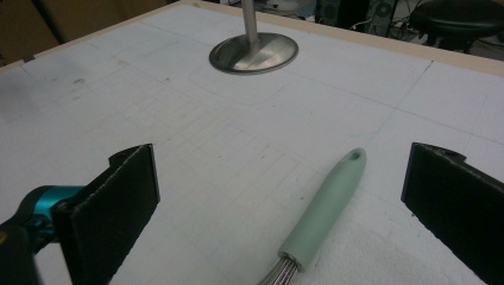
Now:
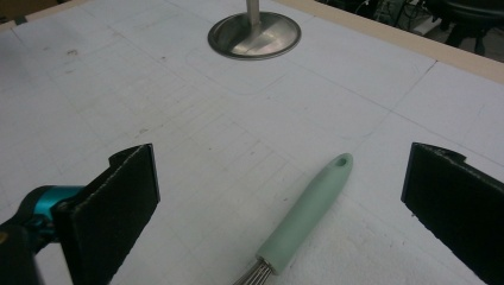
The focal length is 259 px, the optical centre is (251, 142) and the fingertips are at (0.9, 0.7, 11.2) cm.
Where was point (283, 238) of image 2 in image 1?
[305, 232]
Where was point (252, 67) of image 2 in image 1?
[254, 80]
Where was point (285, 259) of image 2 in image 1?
[309, 256]
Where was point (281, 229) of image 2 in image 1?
[301, 225]
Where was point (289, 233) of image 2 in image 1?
[310, 228]
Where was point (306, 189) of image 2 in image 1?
[322, 184]
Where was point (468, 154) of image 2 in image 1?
[480, 143]
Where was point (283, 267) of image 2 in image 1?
[308, 265]
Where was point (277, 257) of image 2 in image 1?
[301, 252]
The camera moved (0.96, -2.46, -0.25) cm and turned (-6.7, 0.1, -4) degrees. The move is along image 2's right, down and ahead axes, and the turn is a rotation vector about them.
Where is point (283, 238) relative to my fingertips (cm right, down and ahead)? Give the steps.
In image 1: (305, 232)
Lens distortion: small
Without the rotation = (305, 232) rotated by (6.7, -0.1, 4) degrees = (298, 203)
Disparity in y = 203 − 238 = -35 px
Pixels from centre = 203 − 142 = 61 px
Depth = (focal length × move down − pixels from centre × move ahead) / disparity = (259 × (-2.46) − 61 × (-0.25)) / (-35) = (-637.14 − (-15.25)) / (-35) = -621.89 / (-35) = 17.8 cm
Right of the camera = (x − centre x) × depth / focal length = (283 − 251) × 17.8 / 259 = 2.2 cm
Down from the camera = (y − centre y) × depth / focal length = (238 − 142) × 17.8 / 259 = 6.6 cm
Offset = (right, down, depth) − fingertips = (2.2, 6.6, 17.8) − (0.9, 0.7, 11.2) = (1.3, 5.9, 6.6) cm
Is that point where the fingertips would close? no
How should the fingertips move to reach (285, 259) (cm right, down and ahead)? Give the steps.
In image 1: (309, 256)
Lens distortion: small
Without the rotation = (309, 256) rotated by (6.7, -0.1, 4) degrees = (299, 225)
Disparity in y = 225 − 259 = -34 px
Pixels from centre = 225 − 142 = 83 px
Depth = (focal length × move down − pixels from centre × move ahead) / disparity = (259 × (-2.46) − 83 × (-0.25)) / (-34) = (-637.14 − (-20.75)) / (-34) = -616.39 / (-34) = 18.1 cm
Right of the camera = (x − centre x) × depth / focal length = (285 − 251) × 18.1 / 259 = 2.4 cm
Down from the camera = (y − centre y) × depth / focal length = (259 − 142) × 18.1 / 259 = 8.2 cm
Offset = (right, down, depth) − fingertips = (2.4, 8.2, 18.1) − (0.9, 0.7, 11.2) = (1.5, 7.5, 6.9) cm
Is that point where the fingertips would close? no
